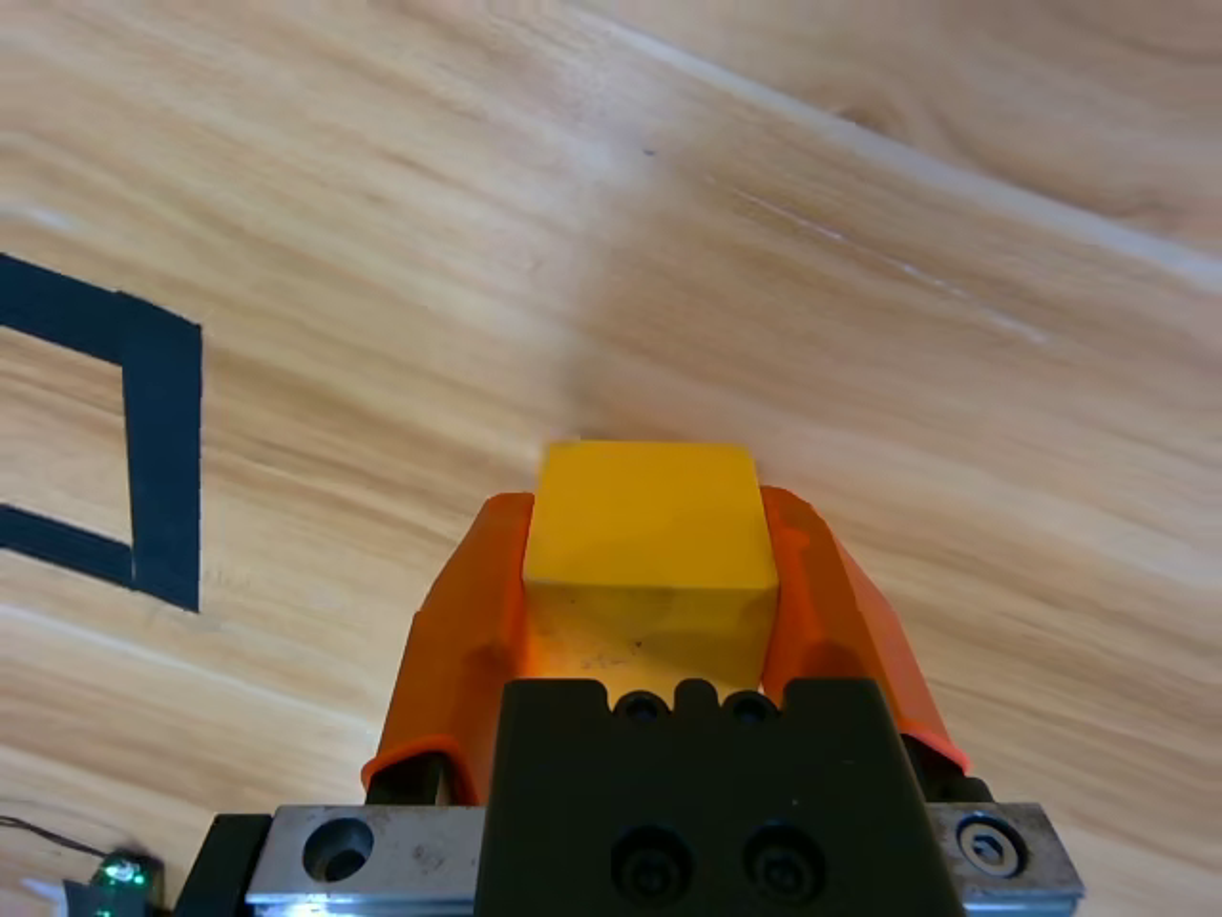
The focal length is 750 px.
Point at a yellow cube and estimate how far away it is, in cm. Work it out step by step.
Location: (646, 572)
Edge pixels: (524, 572), (776, 572)
Size in the image = 776 - 524 = 252 px
Real size: about 4.1 cm
Distance = focal length * real size / size in the image = 750 * 4.1 / 252 = 12.2 cm
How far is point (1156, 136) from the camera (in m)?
0.123
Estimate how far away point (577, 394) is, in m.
0.166
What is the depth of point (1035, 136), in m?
0.125
